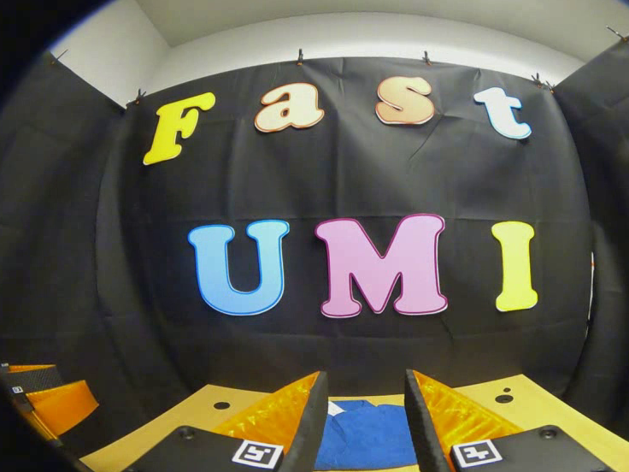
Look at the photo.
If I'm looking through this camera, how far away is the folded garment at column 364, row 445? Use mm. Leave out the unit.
419
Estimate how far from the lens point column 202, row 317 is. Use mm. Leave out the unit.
790
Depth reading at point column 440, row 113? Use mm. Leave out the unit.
748
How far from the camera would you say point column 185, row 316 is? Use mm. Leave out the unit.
800
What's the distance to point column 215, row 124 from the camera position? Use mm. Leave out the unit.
852
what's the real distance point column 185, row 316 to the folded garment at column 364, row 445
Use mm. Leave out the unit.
683
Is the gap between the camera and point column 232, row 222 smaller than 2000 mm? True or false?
true
